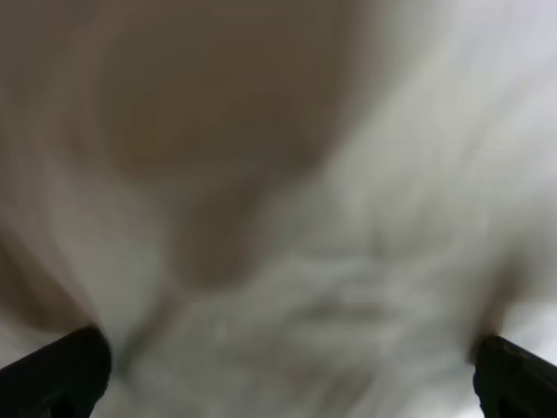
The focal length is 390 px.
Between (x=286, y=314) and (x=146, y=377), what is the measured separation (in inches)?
1.72

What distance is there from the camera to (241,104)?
6.7 cm

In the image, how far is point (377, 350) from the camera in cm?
9.8

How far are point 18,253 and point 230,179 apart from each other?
0.050 meters

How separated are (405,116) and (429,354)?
0.064 metres

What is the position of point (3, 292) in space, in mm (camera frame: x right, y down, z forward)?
(-63, 19, 91)

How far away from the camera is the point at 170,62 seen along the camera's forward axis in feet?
0.209

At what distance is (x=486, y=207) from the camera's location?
7.6 cm

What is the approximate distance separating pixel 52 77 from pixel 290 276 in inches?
2.27

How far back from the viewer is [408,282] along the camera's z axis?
0.086 meters

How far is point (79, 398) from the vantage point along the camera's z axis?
0.086 meters

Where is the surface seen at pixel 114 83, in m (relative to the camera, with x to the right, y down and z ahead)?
(-0.027, -0.021, 0.066)

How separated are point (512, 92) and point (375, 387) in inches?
3.17

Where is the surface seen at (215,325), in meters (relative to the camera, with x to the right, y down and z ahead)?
(-0.015, 0.028, 0.094)

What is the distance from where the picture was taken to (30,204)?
7.9 cm

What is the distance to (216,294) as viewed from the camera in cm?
8.9

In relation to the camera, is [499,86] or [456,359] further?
[456,359]

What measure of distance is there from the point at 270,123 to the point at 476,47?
1.39 inches

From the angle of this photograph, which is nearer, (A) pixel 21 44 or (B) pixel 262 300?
(A) pixel 21 44

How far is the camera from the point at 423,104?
0.065 metres
